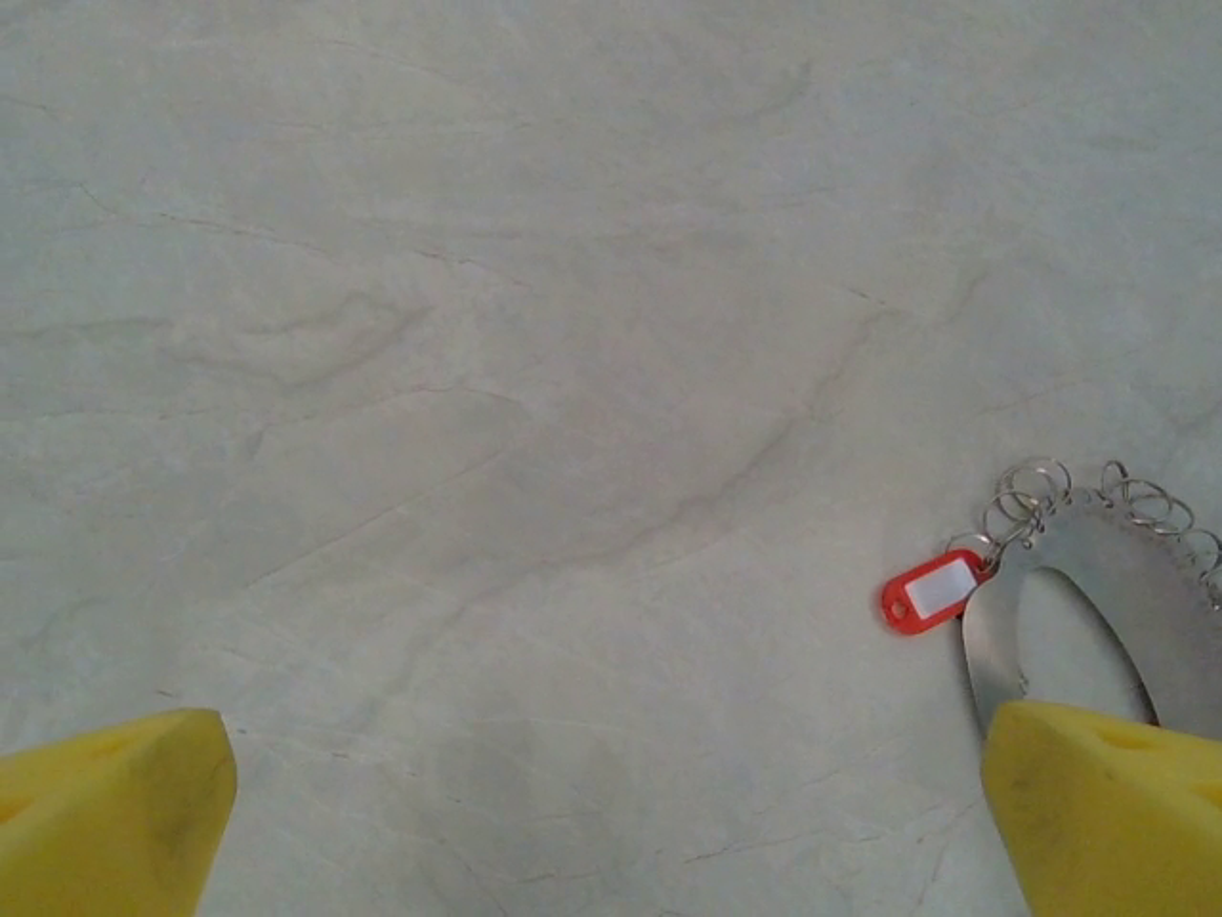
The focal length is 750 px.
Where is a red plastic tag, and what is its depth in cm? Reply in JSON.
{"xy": [934, 591], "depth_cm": 28.6}
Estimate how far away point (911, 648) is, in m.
0.279
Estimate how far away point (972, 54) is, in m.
0.405
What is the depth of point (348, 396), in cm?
28.4
